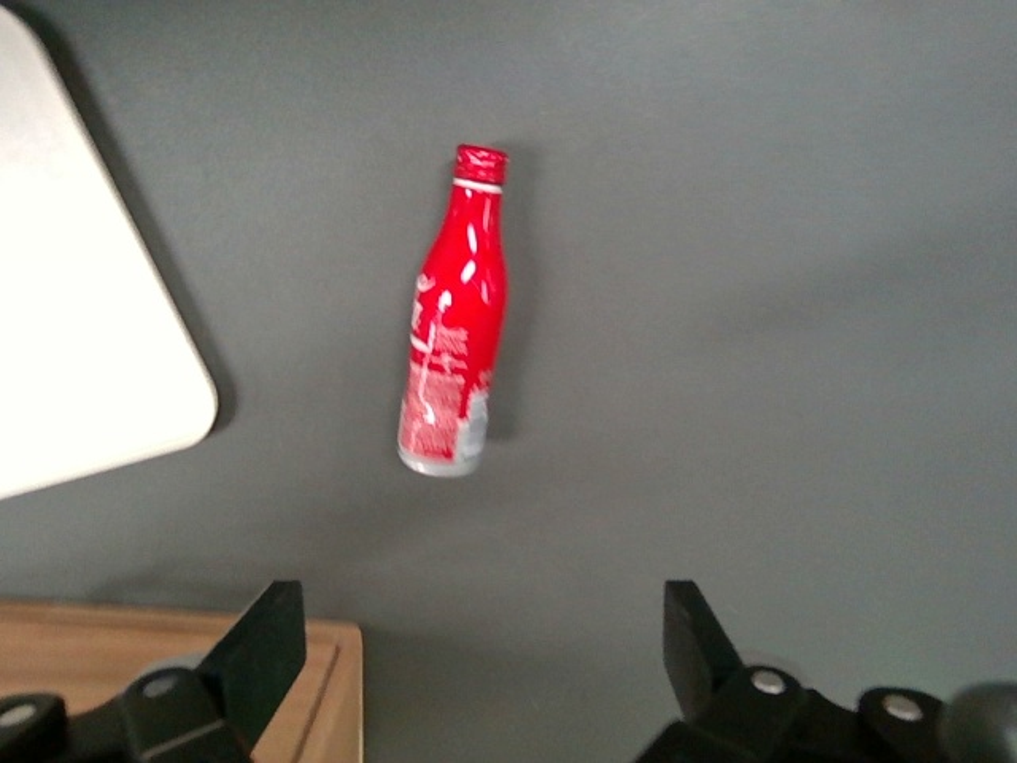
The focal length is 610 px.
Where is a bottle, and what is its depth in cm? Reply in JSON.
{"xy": [456, 315], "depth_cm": 33.2}
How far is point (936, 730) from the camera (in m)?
0.08
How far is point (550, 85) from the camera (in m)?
0.33
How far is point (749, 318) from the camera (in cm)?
38.1
